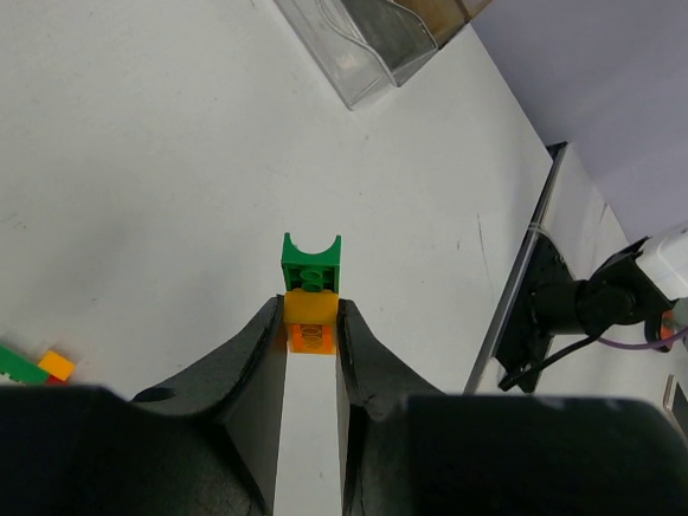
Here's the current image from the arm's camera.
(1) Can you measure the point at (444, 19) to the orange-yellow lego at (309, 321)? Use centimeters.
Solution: 41.9
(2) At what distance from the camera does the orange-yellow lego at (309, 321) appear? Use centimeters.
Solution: 12.0
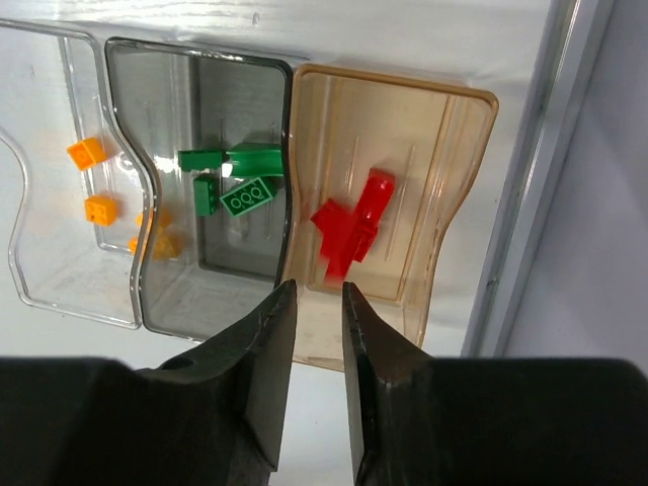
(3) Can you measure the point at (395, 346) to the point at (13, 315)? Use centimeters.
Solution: 40.1
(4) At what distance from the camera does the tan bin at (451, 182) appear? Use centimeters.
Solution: 22.7
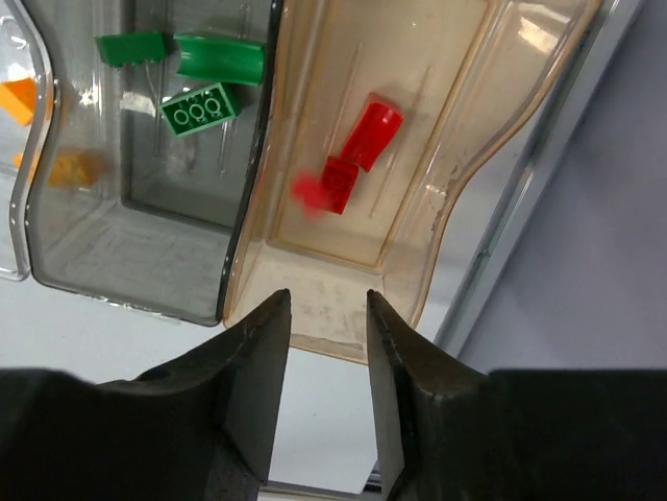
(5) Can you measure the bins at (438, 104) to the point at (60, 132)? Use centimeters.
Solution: 15.6
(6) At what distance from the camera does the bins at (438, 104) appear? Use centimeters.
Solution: 18.4
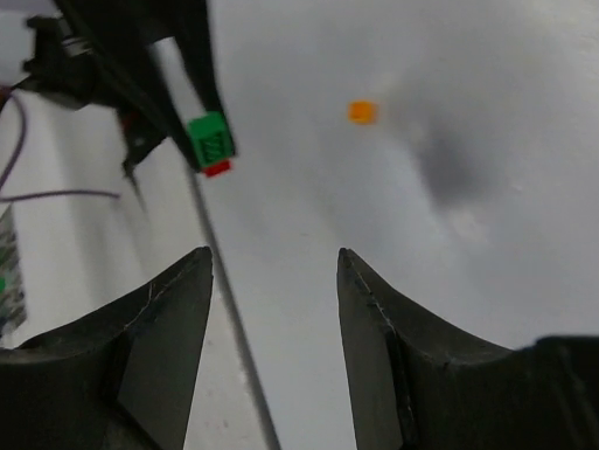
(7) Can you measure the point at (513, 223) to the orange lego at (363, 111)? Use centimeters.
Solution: 14.1
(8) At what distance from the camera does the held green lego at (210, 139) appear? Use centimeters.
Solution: 22.2
